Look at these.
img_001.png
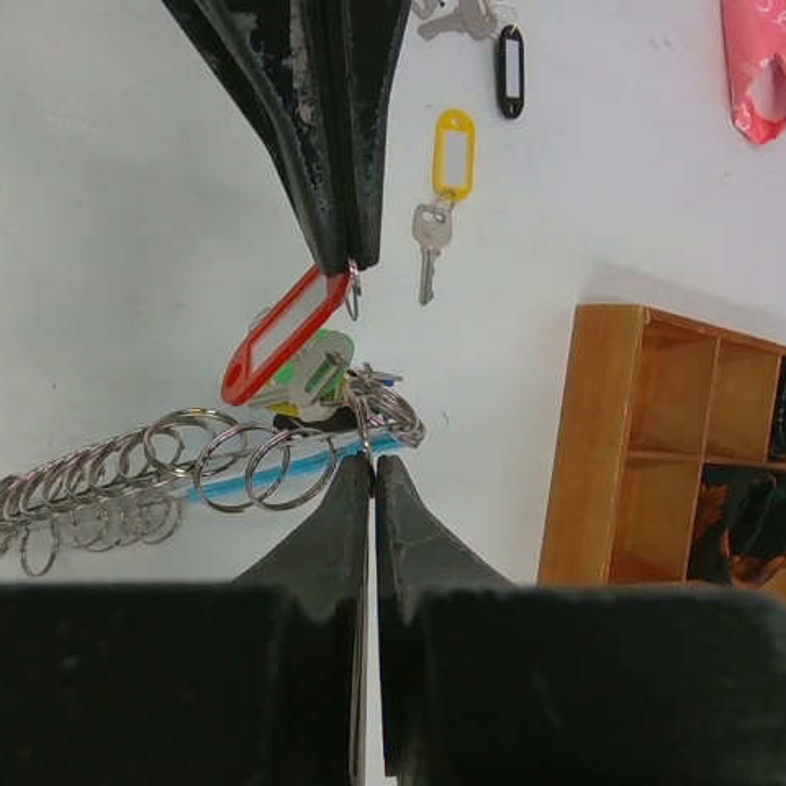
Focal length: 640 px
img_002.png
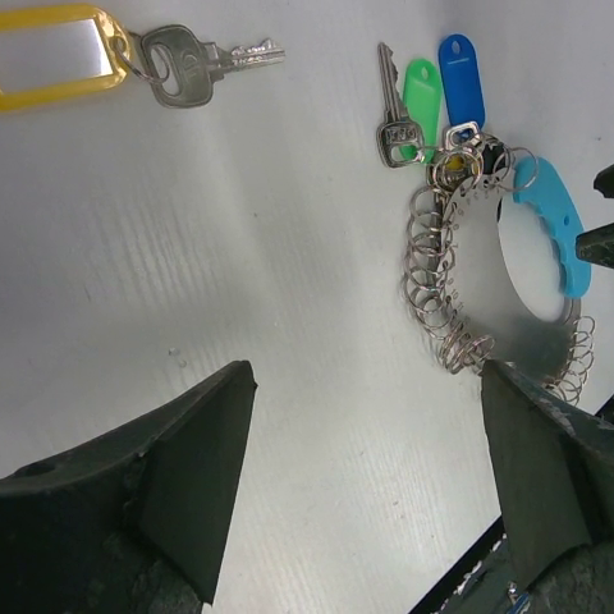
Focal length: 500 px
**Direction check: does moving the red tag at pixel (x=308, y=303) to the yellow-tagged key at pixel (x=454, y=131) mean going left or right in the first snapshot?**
right

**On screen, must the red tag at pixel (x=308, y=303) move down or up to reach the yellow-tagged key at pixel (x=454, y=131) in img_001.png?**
up

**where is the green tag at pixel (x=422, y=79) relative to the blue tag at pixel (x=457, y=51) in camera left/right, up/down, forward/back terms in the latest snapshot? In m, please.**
0.018m left, then 0.020m down, then 0.012m back

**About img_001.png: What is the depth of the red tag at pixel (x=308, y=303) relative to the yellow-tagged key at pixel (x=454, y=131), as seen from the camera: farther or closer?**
closer

